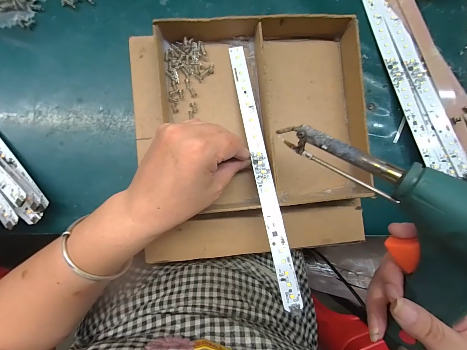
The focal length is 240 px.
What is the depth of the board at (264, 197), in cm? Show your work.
Edge pixels: (232, 46), (295, 314)
Actual size ~ 29.0 cm
Size in the image = sqrt((295 - 232)**2 + (314 - 46)**2) = 275 px
Distance = focal length * actual size / size in the image = 240 * 29.0 / 275 = 25.3 cm
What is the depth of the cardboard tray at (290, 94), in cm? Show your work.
Edge pixels: (154, 24), (356, 24)
Actual size ~ 22.8 cm
Size in the image = 356 - 154 = 202 px
Distance = focal length * actual size / size in the image = 240 * 22.8 / 202 = 27.1 cm
